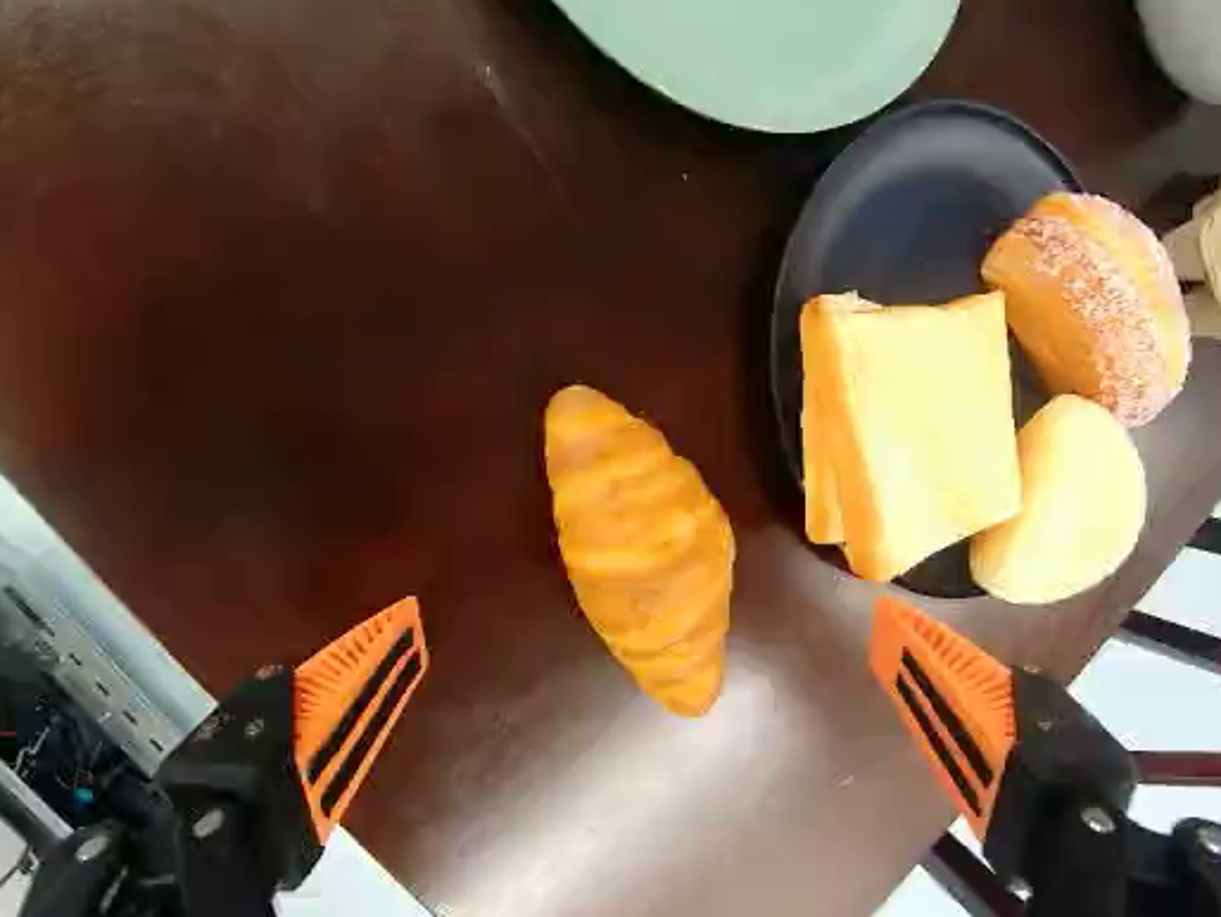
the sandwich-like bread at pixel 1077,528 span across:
0.060 m
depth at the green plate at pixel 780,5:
0.242 m
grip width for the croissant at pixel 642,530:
0.065 m
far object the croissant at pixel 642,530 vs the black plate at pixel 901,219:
the black plate
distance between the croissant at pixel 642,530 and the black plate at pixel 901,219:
0.213 m
